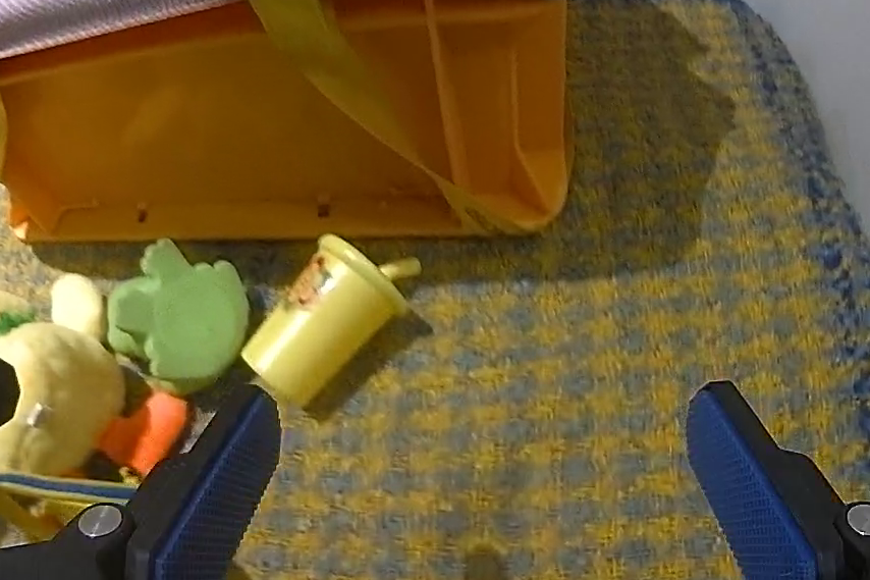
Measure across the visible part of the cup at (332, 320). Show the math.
Physical size ≈ 3.4 cm
Opposite edges: (287, 289), (367, 345)
Size in pixels = √((367 - 287)² + (345 - 289)²) = 98 px
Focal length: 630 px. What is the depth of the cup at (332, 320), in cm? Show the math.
Depth = focal length · physical size / size in pixels = 630 · 3.4 / 98 = 21.9 cm
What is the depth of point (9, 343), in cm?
16.8
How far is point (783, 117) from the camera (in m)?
0.28
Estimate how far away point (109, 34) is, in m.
0.17
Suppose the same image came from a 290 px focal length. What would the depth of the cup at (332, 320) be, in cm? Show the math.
Depth = focal length · physical size / size in pixels = 290 · 3.4 / 98 = 10.1 cm
